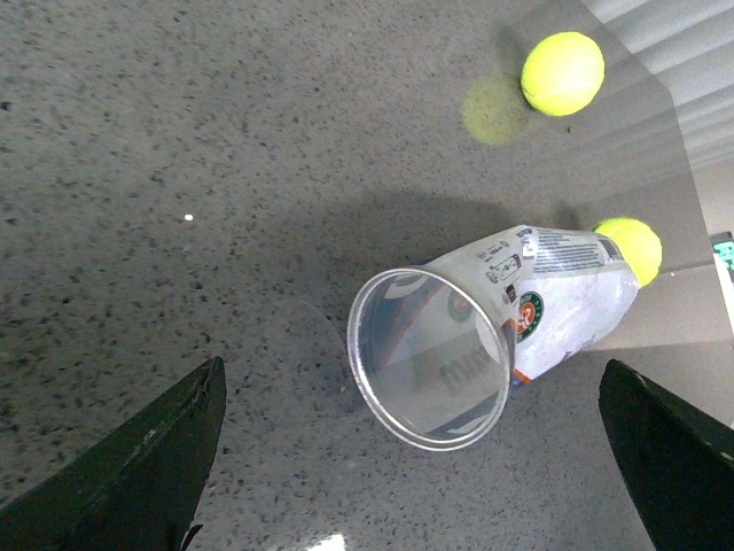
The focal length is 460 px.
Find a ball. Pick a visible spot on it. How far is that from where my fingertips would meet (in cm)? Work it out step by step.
Where the fingertips would meet: pixel (406, 378), depth ≈ 10.2 cm
Ball: pixel (562, 79), depth ≈ 37.6 cm
Ahead = object depth - fingertip depth = 37.6 - 10.2 = 27.4 cm
Right of the fingertips ≈ 15.3 cm
Down from the fingertips ≈ -18.9 cm
Straight-line distance = √(ahead² + right² + down²) = √(27.4² + 15.3² + (-18.9)²) = 36.6 cm
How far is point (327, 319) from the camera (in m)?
0.207
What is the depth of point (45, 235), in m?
0.136
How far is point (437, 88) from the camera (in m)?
0.322
